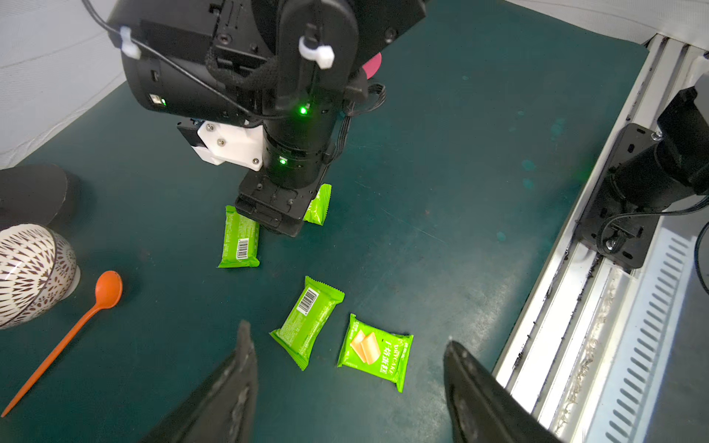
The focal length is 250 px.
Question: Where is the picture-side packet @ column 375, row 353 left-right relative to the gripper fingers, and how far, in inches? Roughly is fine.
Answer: Something like 1 in right.

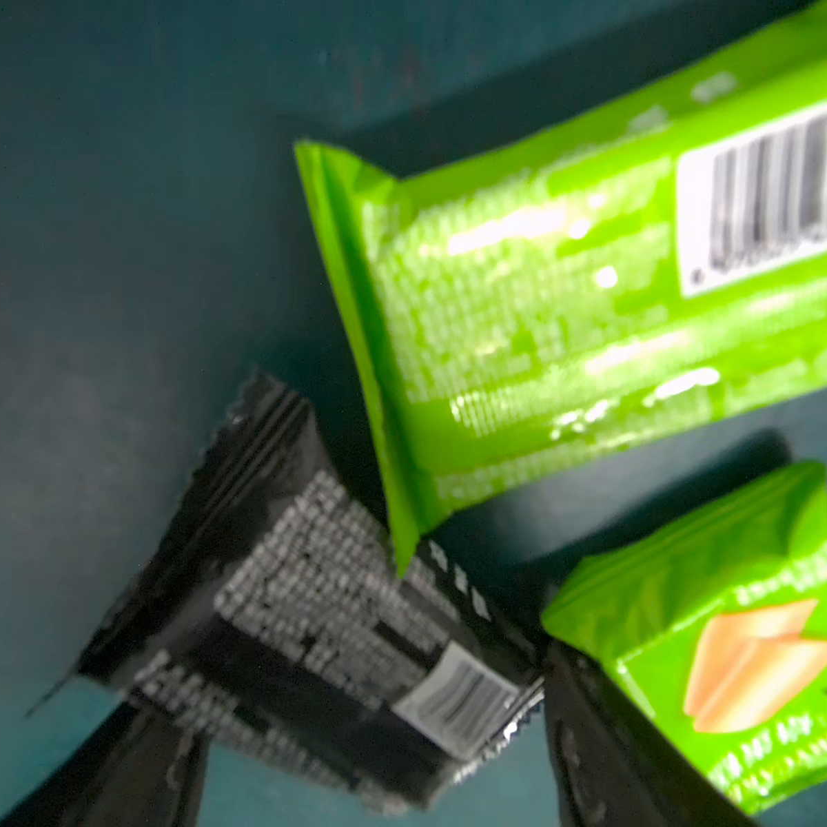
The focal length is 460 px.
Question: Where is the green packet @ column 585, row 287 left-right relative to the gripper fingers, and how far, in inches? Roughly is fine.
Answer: Something like 1 in right.

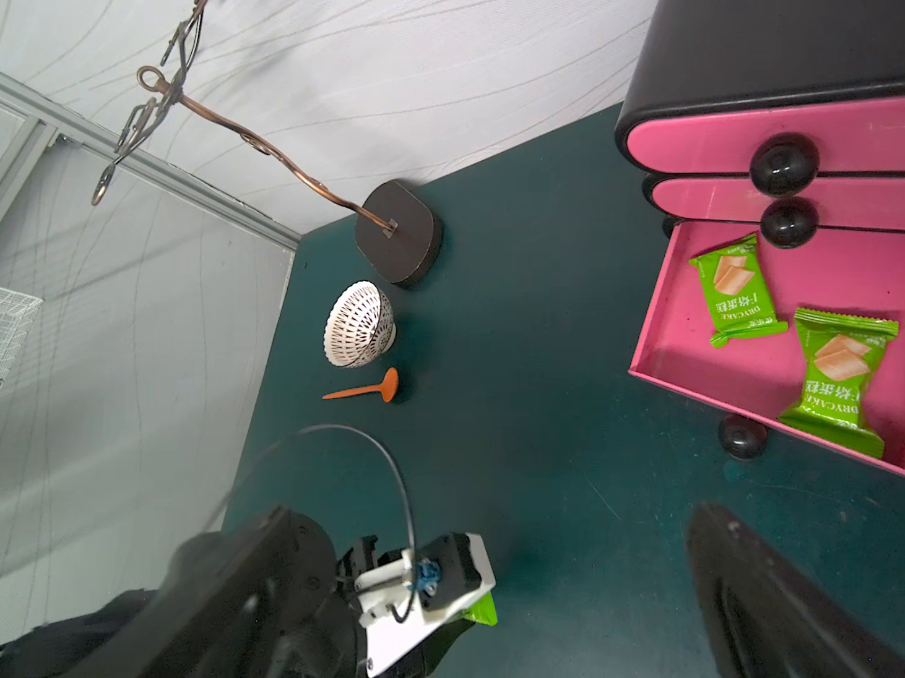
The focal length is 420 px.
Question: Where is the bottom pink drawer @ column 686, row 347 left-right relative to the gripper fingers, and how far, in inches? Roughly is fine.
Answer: Something like 7 in right.

